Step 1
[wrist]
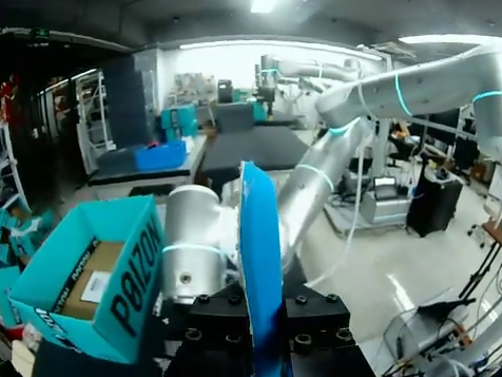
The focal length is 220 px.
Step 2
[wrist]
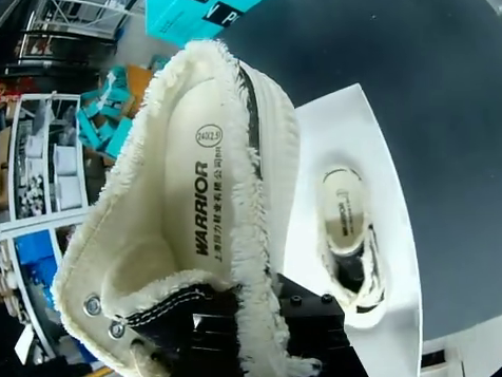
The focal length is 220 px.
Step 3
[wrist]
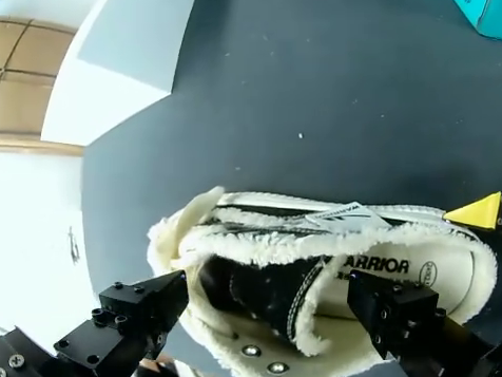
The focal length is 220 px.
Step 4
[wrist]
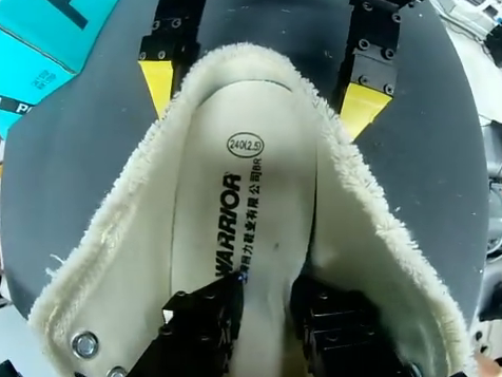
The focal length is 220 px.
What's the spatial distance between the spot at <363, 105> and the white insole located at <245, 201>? 0.07 metres
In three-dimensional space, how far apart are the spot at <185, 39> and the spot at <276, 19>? 0.09 metres
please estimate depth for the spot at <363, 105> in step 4 0.08 metres
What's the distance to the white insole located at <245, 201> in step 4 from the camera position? 0.10 metres
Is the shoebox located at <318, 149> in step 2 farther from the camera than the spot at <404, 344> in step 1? No
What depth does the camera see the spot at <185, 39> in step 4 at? 0.08 metres
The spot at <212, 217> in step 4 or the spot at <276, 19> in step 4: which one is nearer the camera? The spot at <212, 217> in step 4
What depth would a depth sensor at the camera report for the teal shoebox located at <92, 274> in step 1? 0.48 metres
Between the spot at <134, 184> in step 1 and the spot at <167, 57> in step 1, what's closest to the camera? The spot at <134, 184> in step 1
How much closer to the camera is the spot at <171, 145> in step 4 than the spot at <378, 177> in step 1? 1.58 metres
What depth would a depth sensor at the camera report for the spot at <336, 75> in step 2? 0.31 metres
